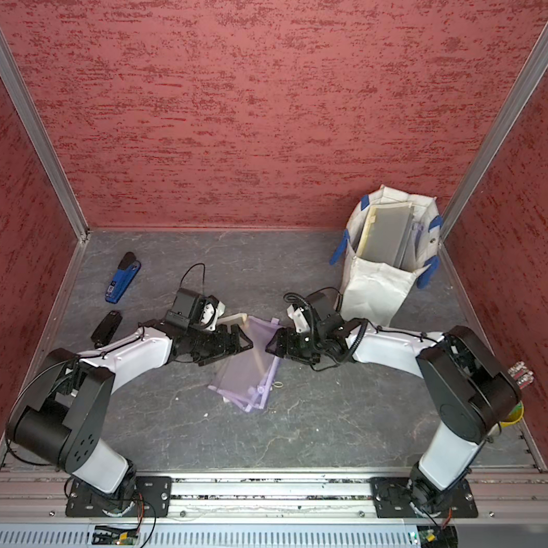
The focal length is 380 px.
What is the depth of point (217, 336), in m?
0.815
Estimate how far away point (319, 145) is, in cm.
101.4
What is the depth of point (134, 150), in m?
1.039
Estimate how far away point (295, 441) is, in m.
0.827
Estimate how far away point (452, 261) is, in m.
1.216
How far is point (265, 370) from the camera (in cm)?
91.5
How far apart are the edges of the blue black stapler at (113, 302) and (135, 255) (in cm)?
15.4
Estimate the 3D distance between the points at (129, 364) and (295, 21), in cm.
74.7
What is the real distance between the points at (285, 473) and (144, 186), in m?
0.850
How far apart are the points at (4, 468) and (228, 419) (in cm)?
49.0
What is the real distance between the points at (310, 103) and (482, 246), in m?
0.634
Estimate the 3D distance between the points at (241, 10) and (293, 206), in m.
0.555
